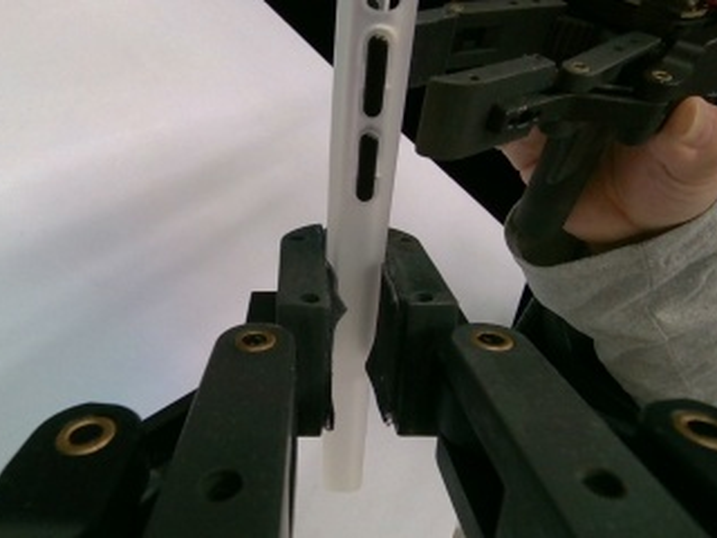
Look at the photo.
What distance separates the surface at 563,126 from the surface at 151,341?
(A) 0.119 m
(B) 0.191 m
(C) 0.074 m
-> (B) 0.191 m
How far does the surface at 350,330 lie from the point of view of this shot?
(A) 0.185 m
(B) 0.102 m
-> (B) 0.102 m
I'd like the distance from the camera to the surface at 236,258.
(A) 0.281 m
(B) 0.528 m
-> (A) 0.281 m
